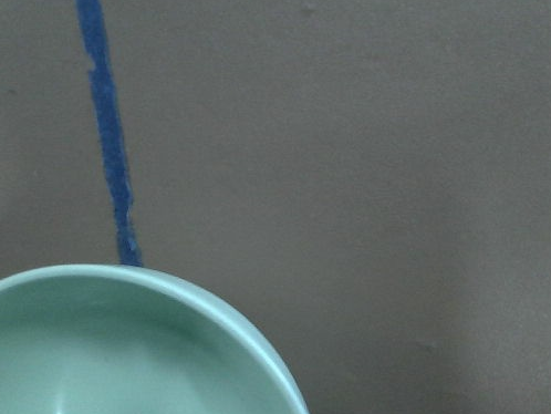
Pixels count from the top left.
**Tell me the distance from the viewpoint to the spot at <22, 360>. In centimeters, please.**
About 18.1 cm.

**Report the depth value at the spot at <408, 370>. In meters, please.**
About 0.188 m from the camera.

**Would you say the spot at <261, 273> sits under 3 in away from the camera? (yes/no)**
no

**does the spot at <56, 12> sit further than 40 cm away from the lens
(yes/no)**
no

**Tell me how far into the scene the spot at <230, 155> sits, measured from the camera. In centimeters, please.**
18.9 cm.

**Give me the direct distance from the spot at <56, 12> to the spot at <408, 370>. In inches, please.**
7.4 in or so.

